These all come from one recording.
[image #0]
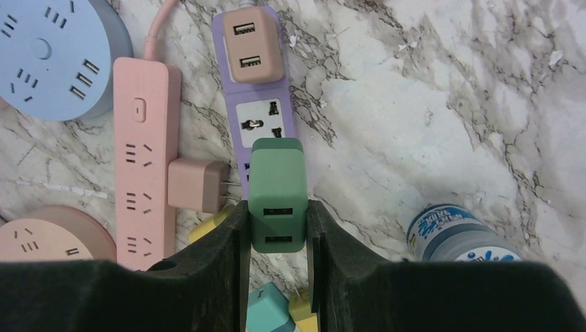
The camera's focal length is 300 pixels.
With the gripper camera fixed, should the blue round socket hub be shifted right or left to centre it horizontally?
right

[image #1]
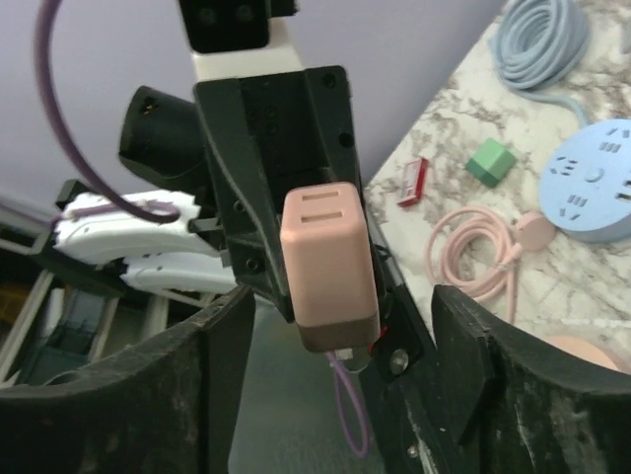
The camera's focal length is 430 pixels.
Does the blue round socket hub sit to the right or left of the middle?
right

